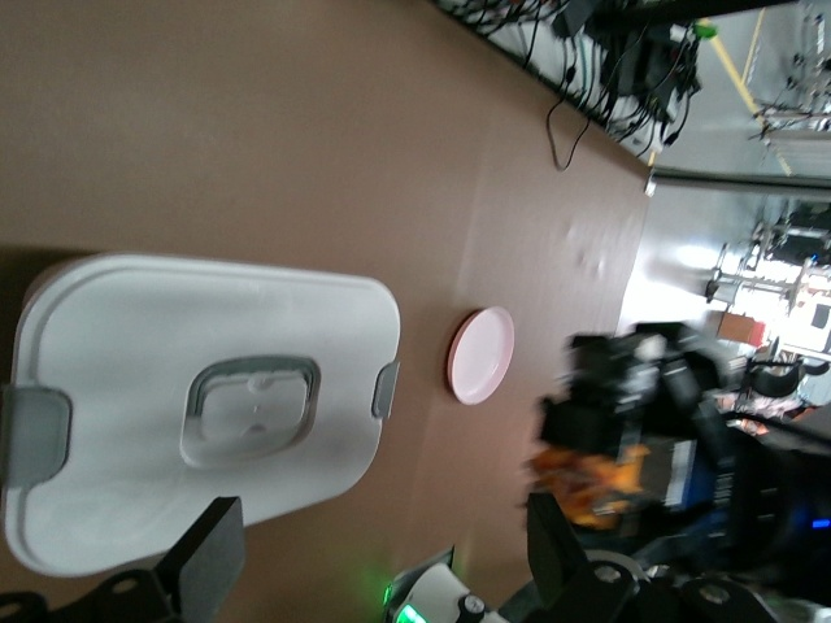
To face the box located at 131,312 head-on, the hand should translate 18.6 centimetres left and 5.0 centimetres up.
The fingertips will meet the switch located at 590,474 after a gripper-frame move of 9.6 centimetres right, 2.5 centimetres down and 8.7 centimetres forward.
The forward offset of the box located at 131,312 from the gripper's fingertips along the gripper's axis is 18.0 centimetres.
